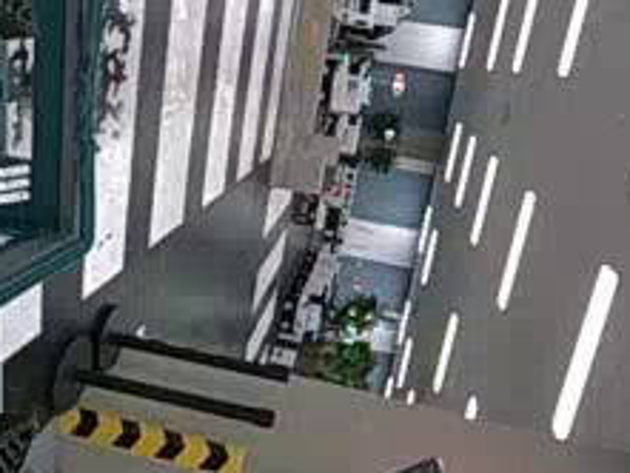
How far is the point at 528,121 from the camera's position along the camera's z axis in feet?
23.145

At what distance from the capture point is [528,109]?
715.0 centimetres

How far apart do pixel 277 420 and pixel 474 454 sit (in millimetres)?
901

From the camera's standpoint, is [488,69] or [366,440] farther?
[488,69]

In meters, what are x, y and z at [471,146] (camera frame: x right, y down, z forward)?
(2.600, -1.510, 10.514)

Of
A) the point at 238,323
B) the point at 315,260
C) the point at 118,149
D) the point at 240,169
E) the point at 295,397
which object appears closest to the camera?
the point at 118,149

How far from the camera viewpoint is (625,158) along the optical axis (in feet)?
13.839

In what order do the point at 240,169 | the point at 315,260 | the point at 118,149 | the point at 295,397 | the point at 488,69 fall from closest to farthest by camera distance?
the point at 118,149 < the point at 295,397 < the point at 240,169 < the point at 488,69 < the point at 315,260

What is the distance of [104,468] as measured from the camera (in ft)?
8.438

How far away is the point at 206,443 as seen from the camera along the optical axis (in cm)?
250.5

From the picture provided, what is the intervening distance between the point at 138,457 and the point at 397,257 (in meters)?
12.510

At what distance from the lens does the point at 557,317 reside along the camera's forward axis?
4.914m

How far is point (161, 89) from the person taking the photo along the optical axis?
9.761 feet

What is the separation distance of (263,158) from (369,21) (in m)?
3.809

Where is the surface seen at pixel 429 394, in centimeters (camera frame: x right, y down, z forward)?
(171.1, 240.0, 956.5)

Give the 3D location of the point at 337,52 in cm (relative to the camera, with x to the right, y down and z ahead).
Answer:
(31.9, -268.1, 898.3)

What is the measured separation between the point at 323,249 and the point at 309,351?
3.765 meters

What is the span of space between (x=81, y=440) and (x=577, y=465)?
7.238ft

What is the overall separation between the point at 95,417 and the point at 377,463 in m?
1.213

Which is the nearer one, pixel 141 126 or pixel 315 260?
pixel 141 126

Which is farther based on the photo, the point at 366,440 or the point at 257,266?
the point at 257,266

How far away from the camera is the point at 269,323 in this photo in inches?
355.64

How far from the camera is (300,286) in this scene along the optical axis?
10.976m
